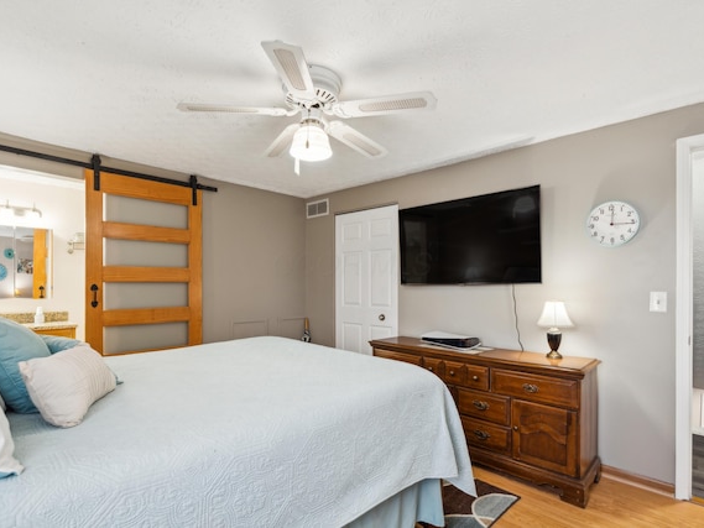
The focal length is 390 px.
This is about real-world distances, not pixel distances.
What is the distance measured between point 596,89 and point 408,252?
2061mm

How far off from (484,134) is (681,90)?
1.14 metres

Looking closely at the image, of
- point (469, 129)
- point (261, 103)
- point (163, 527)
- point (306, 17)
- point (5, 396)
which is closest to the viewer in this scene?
point (163, 527)

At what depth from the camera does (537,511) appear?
228cm

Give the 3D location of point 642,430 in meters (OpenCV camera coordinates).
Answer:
(1.91, 1.10, 2.53)

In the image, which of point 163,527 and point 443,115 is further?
point 443,115

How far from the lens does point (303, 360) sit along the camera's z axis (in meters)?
2.31

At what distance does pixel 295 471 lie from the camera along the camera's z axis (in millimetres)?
1320

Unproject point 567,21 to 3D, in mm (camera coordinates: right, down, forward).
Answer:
(928, -1045, 1662)

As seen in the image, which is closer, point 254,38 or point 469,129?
point 254,38

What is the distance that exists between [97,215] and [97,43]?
1980 mm

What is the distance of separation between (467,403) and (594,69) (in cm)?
228

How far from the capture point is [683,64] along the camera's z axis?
2.01 metres

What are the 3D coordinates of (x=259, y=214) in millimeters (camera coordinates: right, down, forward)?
(-1102, -587, 4580)

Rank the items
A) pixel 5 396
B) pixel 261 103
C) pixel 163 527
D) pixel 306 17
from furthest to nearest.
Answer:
pixel 261 103 > pixel 306 17 > pixel 5 396 > pixel 163 527

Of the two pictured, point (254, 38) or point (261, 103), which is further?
point (261, 103)

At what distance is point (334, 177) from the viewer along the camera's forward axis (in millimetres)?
4153

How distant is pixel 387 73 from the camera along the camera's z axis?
2.08 m

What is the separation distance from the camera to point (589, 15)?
1.62 meters

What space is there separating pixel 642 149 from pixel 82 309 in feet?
18.7

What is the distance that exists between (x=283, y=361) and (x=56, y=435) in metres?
1.21

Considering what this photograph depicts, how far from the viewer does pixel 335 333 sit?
15.4ft

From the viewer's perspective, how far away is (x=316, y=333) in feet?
16.2
